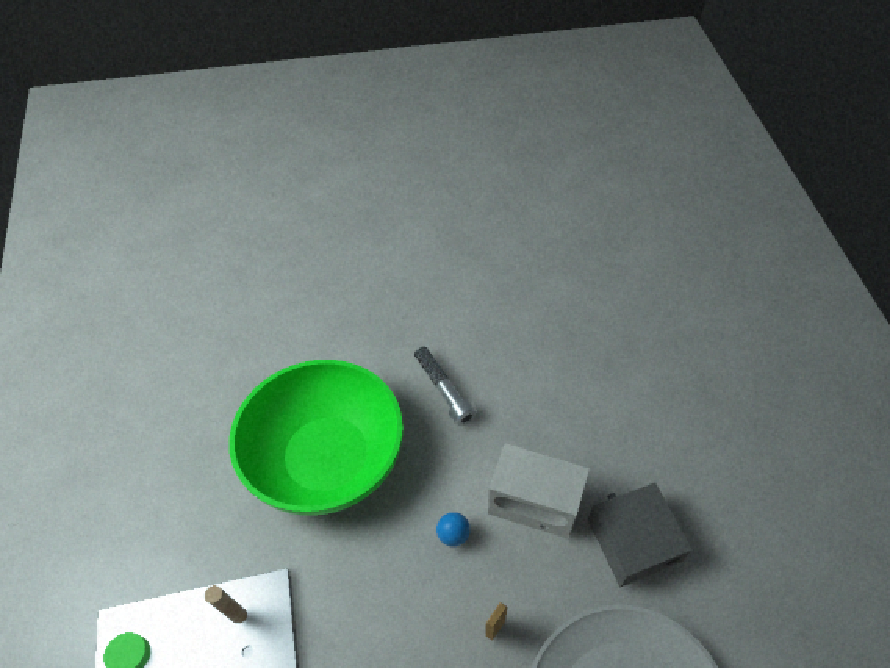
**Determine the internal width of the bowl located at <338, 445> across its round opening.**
around 5.8 in

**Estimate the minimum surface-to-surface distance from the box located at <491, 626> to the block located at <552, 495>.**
around 3.4 in

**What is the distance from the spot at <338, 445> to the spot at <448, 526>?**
around 5.8 in

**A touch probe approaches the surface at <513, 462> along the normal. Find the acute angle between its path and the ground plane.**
around 90 degrees

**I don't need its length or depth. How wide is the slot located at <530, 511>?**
around 1.2 in

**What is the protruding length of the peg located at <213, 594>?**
around 2.7 in

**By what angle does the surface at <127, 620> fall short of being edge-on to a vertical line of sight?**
around 90 degrees

